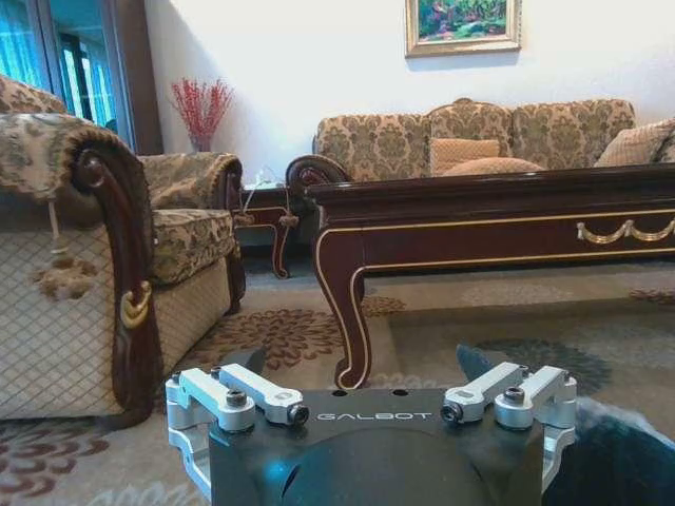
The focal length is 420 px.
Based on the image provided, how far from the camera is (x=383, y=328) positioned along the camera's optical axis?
1.478m

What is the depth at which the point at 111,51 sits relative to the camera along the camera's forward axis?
258.9 centimetres

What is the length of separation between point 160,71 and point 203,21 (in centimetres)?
46.4

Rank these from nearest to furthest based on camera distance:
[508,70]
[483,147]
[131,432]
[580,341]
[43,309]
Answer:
[43,309] < [131,432] < [580,341] < [483,147] < [508,70]

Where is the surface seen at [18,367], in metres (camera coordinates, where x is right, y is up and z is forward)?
(-0.676, -0.229, 0.867)

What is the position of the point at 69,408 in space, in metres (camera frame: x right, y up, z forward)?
(-0.577, -0.320, 0.879)

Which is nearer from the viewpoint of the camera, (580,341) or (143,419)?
(143,419)

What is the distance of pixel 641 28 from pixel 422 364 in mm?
3125

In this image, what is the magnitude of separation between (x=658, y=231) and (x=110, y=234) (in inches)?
48.73

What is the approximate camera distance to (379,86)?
2966mm

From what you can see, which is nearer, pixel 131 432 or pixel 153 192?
pixel 131 432

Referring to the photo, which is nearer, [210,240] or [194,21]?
[210,240]

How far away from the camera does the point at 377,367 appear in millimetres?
1173

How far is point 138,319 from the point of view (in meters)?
0.929

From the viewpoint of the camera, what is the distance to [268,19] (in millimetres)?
2910

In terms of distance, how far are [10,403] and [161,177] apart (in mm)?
968

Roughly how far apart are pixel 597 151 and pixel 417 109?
121.1 cm

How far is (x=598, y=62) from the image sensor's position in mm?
2892

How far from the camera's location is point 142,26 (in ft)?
9.366

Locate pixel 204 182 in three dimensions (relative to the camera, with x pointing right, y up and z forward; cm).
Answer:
(-50.4, 28.3, 154.7)

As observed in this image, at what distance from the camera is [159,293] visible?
1.081 metres

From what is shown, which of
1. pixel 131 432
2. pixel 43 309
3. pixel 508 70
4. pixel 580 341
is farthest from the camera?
pixel 508 70

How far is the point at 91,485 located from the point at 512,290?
1660 mm
